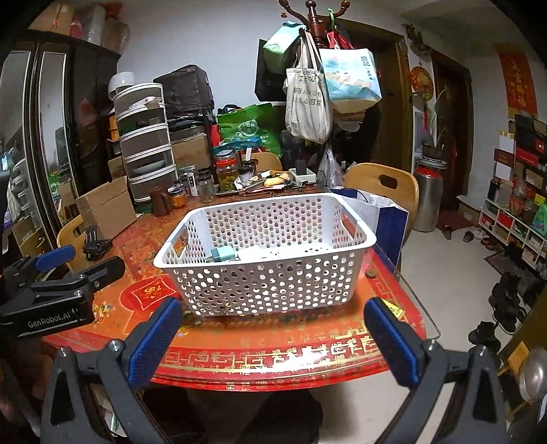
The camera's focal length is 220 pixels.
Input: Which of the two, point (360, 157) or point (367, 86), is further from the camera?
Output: Point (360, 157).
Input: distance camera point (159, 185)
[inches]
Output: 33.6 inches.
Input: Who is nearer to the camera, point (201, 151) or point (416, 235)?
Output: Point (201, 151).
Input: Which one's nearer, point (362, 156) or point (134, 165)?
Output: Point (134, 165).
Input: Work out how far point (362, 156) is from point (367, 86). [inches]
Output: 19.4 inches.
